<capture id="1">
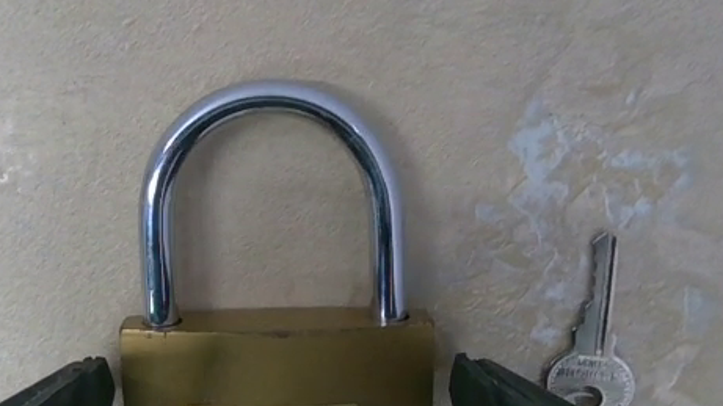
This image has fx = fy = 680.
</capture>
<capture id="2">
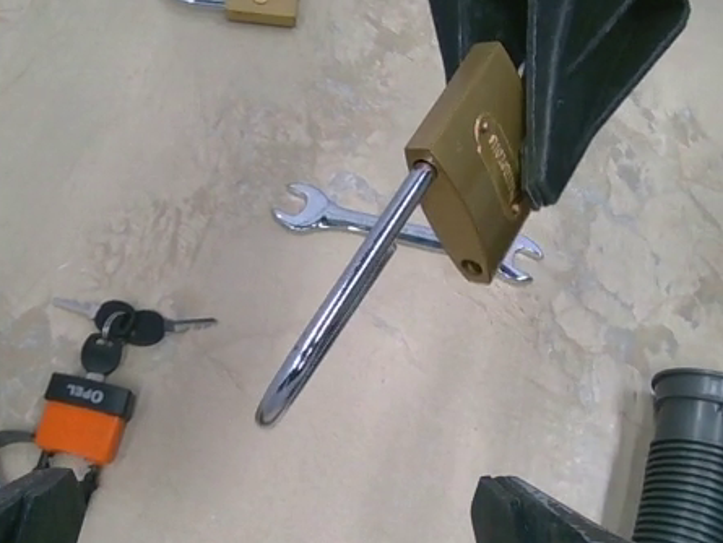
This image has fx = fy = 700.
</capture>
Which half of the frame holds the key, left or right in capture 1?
Right
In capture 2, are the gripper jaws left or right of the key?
Right
